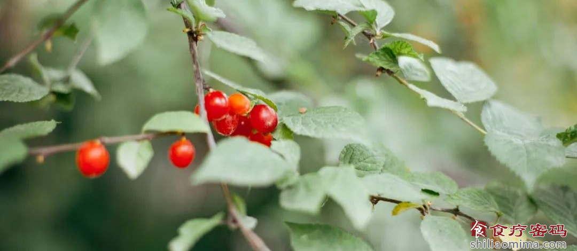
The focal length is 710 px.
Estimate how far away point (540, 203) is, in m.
0.30
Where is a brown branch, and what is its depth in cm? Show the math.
Position in the image: (402, 79)
Endpoints: (338, 16), (485, 134)
Apparent size = sqrt((485 - 338)^2 + (134 - 16)^2) = 189 px
Actual size ≈ 7.3 cm
Distance from the camera = focal length * actual size / apparent size = 710 * 7.3 / 189 = 27.4 cm
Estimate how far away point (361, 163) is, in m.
0.27
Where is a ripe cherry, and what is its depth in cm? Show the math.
Position in the image: (92, 158)
Endpoints: (92, 177), (93, 140)
Apparent size = sqrt((93 - 92)^2 + (177 - 140)^2) = 37 px
Actual size ≈ 1.2 cm
Distance from the camera = focal length * actual size / apparent size = 710 * 1.2 / 37 = 23.0 cm
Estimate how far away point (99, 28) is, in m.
0.23
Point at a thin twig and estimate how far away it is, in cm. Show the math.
Position in the image: (102, 140)
Endpoints: (28, 152), (176, 133)
Apparent size = sqrt((176 - 28)^2 + (152 - 133)^2) = 149 px
Actual size ≈ 4.6 cm
Distance from the camera = focal length * actual size / apparent size = 710 * 4.6 / 149 = 21.9 cm
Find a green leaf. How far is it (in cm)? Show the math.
Position in the image: (241, 164)
Endpoints: (201, 164), (289, 164)
Apparent size = 289 - 201 = 88 px
Actual size ≈ 2.5 cm
Distance from the camera = focal length * actual size / apparent size = 710 * 2.5 / 88 = 20.2 cm
